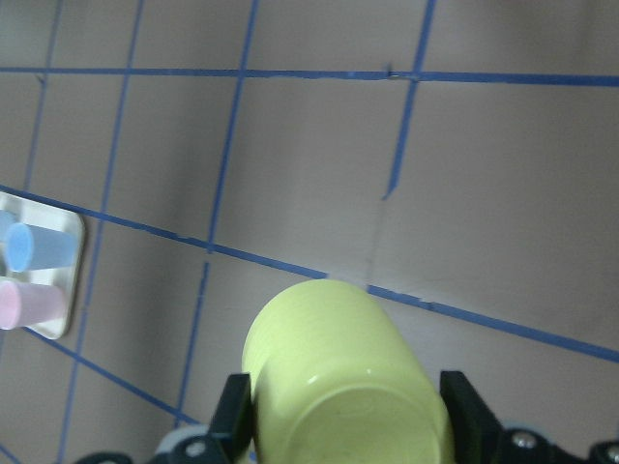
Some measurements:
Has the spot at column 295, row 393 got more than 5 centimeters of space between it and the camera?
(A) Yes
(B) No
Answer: A
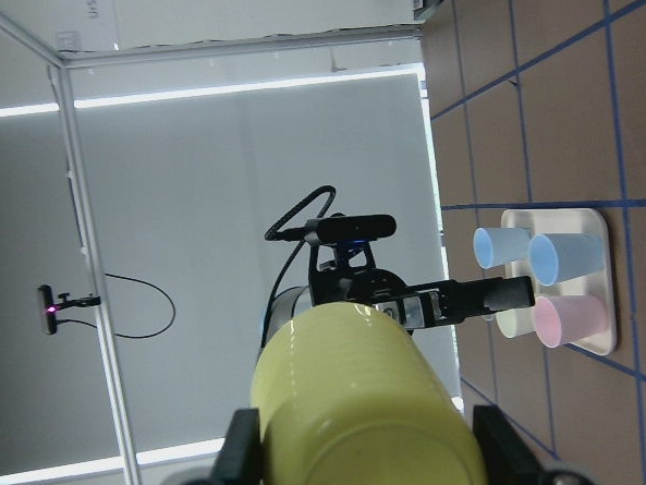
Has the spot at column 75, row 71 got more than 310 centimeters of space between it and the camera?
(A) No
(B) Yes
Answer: A
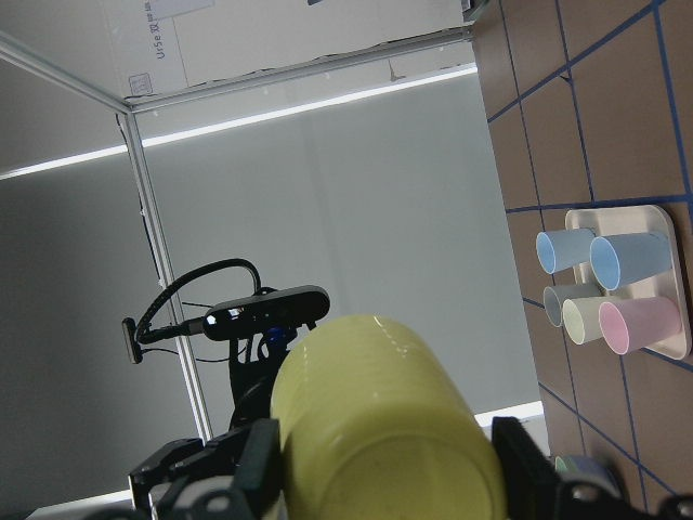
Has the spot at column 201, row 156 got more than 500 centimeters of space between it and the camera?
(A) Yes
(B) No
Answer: B
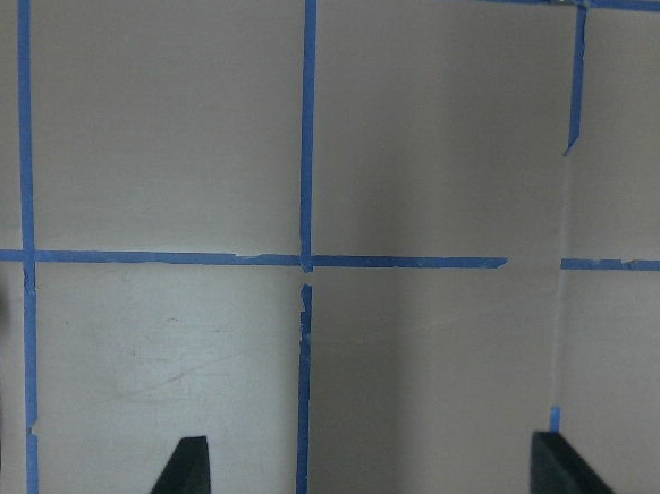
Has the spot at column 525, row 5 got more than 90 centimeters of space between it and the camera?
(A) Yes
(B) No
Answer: B
